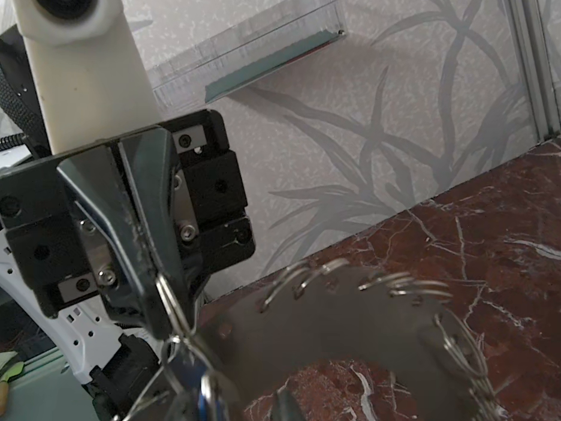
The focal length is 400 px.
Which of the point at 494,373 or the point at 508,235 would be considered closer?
the point at 494,373

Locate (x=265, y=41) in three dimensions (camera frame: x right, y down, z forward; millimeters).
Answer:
(-27, -242, 601)

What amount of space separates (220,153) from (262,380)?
0.103 metres

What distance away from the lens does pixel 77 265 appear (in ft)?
0.553

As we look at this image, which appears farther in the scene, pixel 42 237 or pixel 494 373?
pixel 494 373

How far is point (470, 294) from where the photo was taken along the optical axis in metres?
0.563

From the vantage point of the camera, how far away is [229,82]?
61.8cm

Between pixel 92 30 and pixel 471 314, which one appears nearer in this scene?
pixel 92 30

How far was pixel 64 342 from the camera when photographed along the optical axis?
45.2cm

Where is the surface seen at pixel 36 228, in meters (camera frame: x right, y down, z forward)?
(-0.100, 0.007, 0.154)

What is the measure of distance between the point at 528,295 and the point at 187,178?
0.493m

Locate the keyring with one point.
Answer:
[386,313]

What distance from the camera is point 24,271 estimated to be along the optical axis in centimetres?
15.8

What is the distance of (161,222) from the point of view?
0.395 ft

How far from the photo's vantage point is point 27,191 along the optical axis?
0.145 meters

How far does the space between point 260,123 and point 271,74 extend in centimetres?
8.4

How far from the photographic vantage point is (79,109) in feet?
0.506

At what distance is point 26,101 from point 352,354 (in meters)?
0.202
